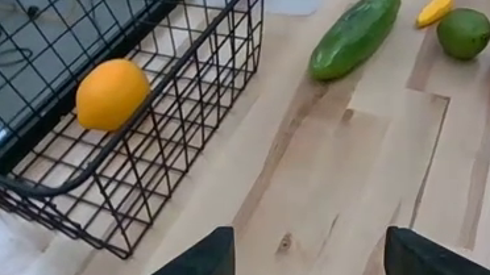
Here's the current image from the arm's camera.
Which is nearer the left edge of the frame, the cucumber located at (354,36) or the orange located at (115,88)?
the orange
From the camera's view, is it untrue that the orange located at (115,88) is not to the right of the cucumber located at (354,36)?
no
